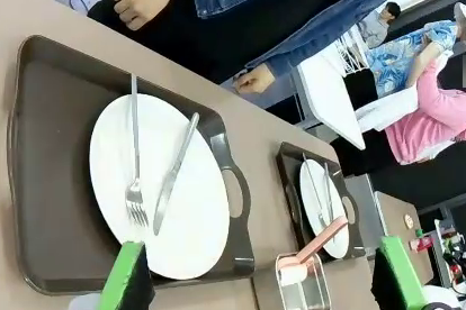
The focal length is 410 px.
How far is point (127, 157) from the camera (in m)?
0.49
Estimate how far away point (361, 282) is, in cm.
108.0
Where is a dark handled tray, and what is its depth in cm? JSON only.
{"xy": [69, 248], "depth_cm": 38.2}
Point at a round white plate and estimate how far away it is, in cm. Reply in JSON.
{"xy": [186, 248], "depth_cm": 51.8}
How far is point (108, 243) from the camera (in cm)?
43.0
